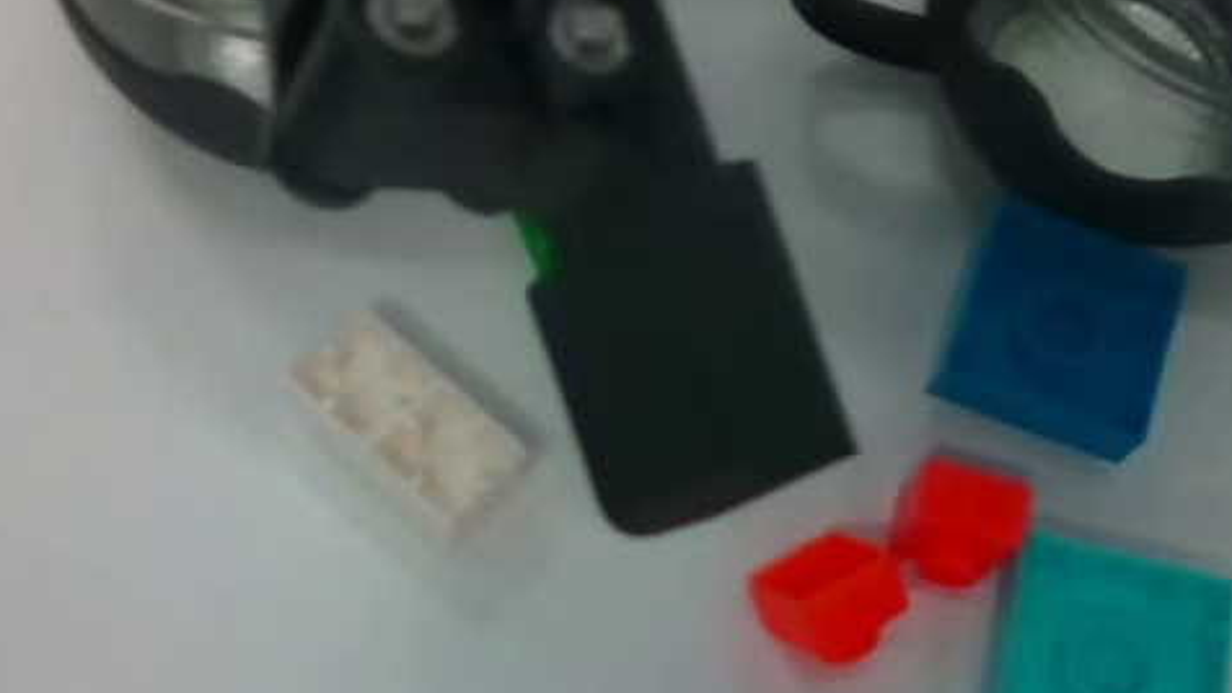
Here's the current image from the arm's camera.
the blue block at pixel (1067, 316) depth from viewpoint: 23.6 cm
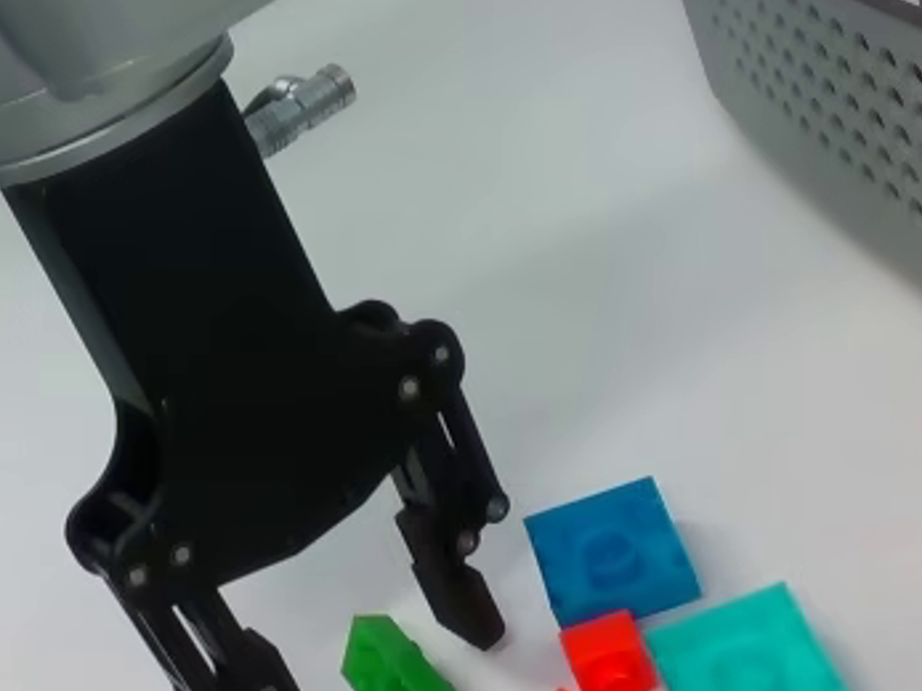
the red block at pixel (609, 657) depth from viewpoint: 33.8 cm
